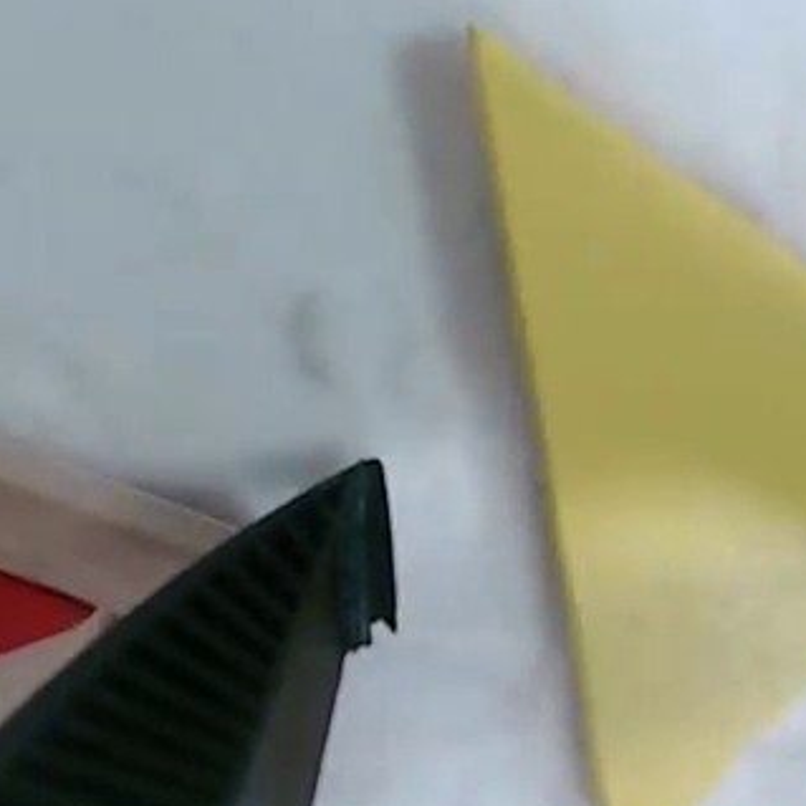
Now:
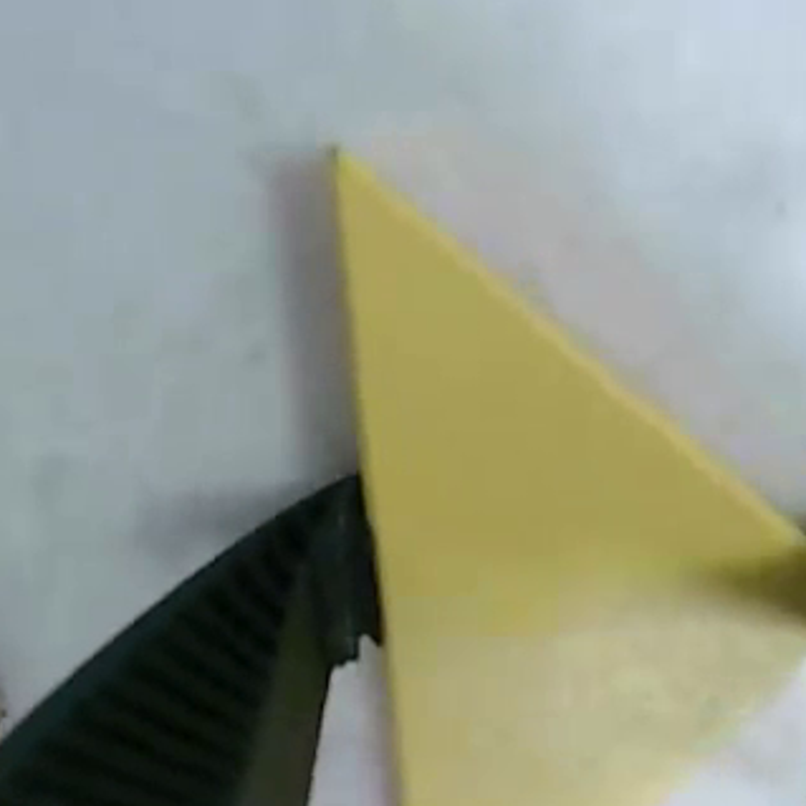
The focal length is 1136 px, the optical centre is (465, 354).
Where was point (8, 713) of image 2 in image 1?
hidden
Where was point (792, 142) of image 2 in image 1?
out of view
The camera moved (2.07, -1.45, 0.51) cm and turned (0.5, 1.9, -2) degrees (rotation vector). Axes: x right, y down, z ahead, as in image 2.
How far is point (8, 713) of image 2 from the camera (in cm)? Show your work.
In image 1: hidden, so can't triangulate
Depth by eye ≈ 12.2 cm
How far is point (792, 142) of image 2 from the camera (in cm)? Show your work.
In image 1: out of view, so can't triangulate
Depth by eye ≈ 10.6 cm
